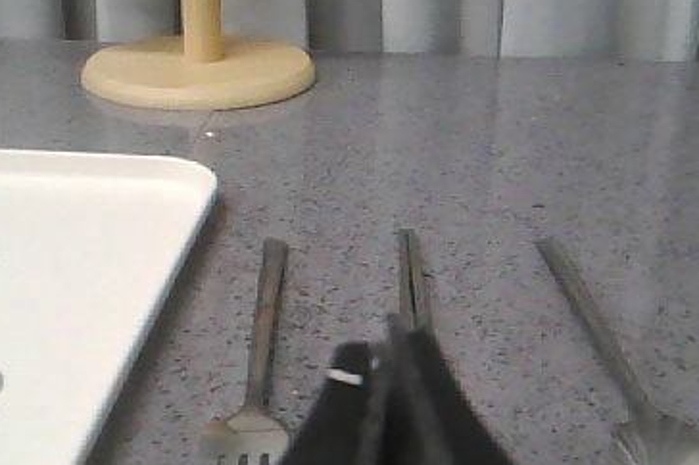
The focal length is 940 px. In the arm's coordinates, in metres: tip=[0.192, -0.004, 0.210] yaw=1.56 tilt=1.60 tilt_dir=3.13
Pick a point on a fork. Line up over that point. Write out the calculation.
Fork: pixel (244, 444)
Going straight down, the gripper lands: below the picture
Offset right in the picture ≈ -0.043 m
Offset up in the picture ≈ 0.126 m
Picture right, in the arm's axes = (cos(yaw), sin(yaw)) = (cos(1.56), sin(1.56)) = (0.011, 1.000)
Picture up, in the arm's axes = (-sin(yaw), cos(yaw)) = (-1.000, 0.011)
Move = offset right × picture right + offset up × picture up = -0.043 × (0.011, 1.000) + 0.126 × (-1.000, 0.011) = (-0.126, -0.042) m
Target = tip + move = (0.192, -0.004) + (-0.126, -0.042) = (0.066, -0.046) m
Distance to move = √((-0.126)² + (-0.042)²) = 0.133 m
Lined up before moving (within 0.02 m)? 0.133 ≥ 0.02, so no
